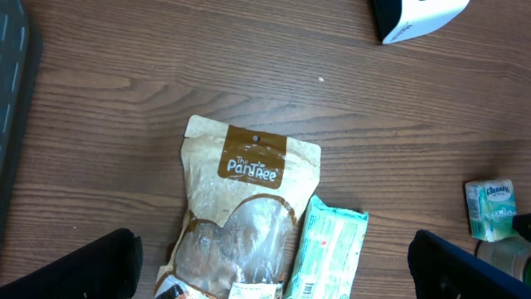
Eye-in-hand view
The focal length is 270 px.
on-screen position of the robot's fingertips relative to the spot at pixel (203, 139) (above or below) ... below
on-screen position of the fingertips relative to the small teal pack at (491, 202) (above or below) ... below
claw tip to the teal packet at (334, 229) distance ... 0.229m
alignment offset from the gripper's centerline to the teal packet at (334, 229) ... right: 0.076m; down: 0.142m
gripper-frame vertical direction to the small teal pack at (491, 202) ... down
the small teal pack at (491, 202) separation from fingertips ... 0.382m
